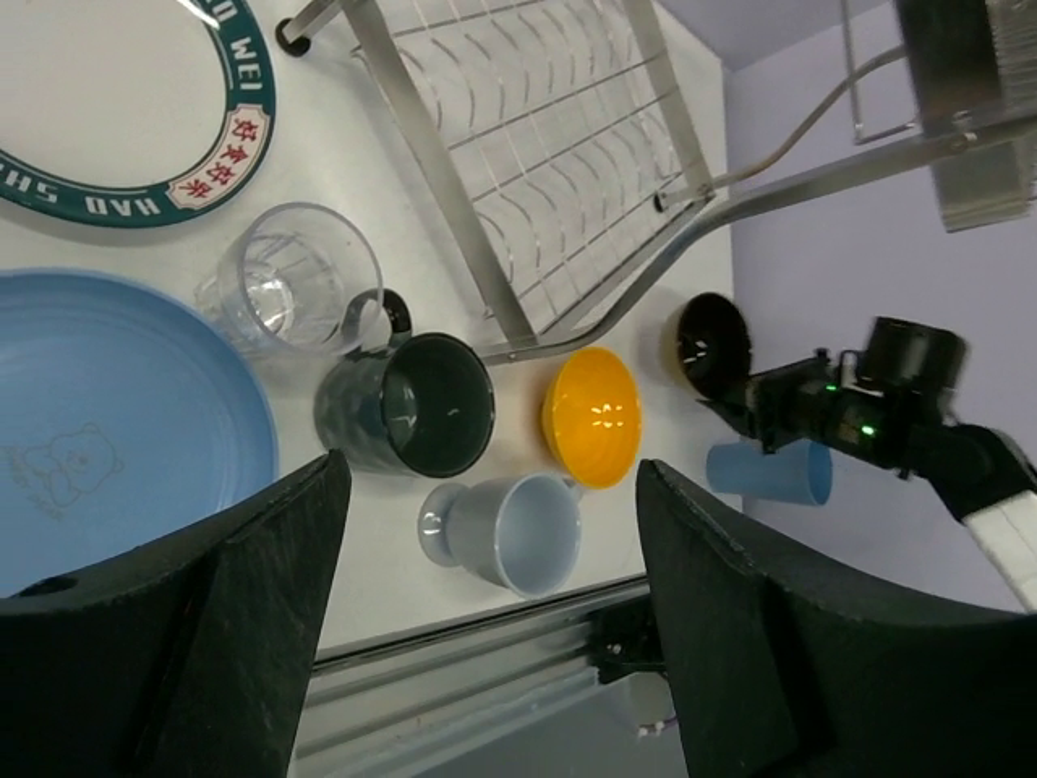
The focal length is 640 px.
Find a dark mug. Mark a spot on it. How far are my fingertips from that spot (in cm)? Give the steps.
Where the fingertips would meet: pixel (490, 468), depth ≈ 14.9 cm
Dark mug: pixel (405, 406), depth ≈ 47.0 cm
Ahead = object depth - fingertip depth = 47.0 - 14.9 = 32.1 cm
Right of the fingertips ≈ -7.6 cm
Down from the fingertips ≈ -0.8 cm
Distance = √(ahead² + right² + down²) = √(32.1² + (-7.6)² + (-0.8)²) = 33.0 cm
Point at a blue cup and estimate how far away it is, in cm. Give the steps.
Location: (794, 477)
Edges: (707, 473), (832, 473)
Size in the image = 832 - 707 = 125 px
Actual size ≈ 14.2 cm
Depth = focal length · actual size / size in the image = 640 · 14.2 / 125 = 72.7 cm
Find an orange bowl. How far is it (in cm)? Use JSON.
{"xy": [592, 406], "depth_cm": 60.5}
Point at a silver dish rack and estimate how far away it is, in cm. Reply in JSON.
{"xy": [541, 112], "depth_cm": 61.7}
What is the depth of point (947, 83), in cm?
24.9
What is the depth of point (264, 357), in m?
0.382
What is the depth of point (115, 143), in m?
0.347
